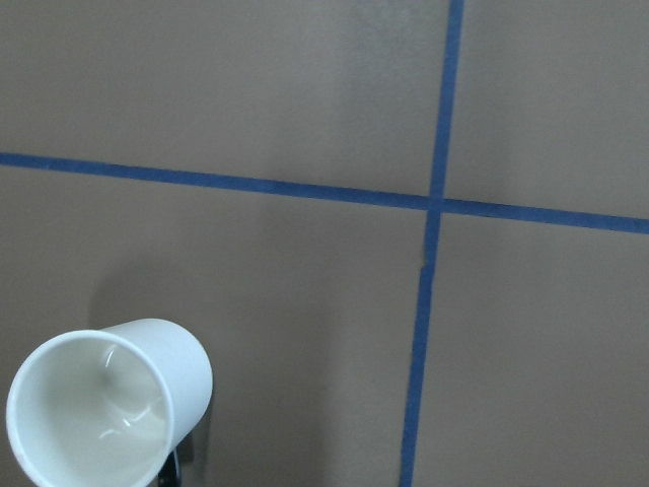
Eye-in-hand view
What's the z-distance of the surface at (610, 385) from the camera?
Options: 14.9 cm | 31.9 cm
31.9 cm

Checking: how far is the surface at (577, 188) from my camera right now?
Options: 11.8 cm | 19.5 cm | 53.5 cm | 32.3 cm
32.3 cm

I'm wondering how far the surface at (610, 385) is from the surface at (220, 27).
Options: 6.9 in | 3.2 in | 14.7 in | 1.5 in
14.7 in

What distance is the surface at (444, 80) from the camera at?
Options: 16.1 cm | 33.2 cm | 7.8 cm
33.2 cm

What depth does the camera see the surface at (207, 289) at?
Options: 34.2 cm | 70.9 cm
34.2 cm

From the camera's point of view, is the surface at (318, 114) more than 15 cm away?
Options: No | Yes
Yes

